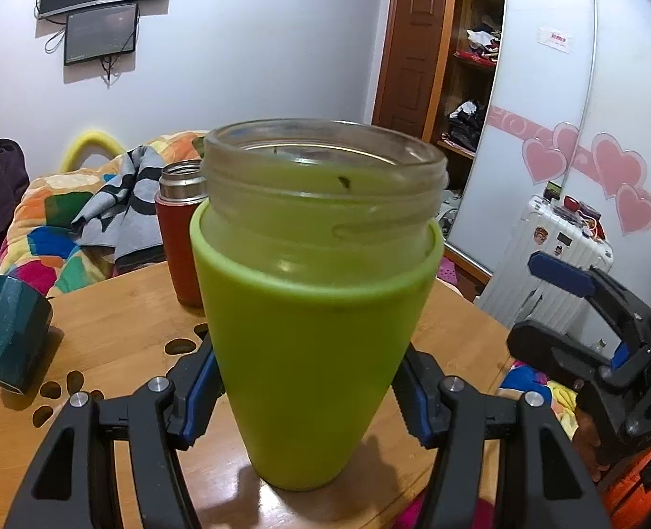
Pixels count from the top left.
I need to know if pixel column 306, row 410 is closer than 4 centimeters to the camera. nope
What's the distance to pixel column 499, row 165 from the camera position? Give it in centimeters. 115 centimeters
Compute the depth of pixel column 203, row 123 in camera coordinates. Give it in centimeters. 152 centimeters
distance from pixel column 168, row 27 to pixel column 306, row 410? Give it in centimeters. 182 centimeters
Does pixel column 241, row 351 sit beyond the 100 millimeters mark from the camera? nope
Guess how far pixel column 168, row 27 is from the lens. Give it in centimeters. 100 centimeters
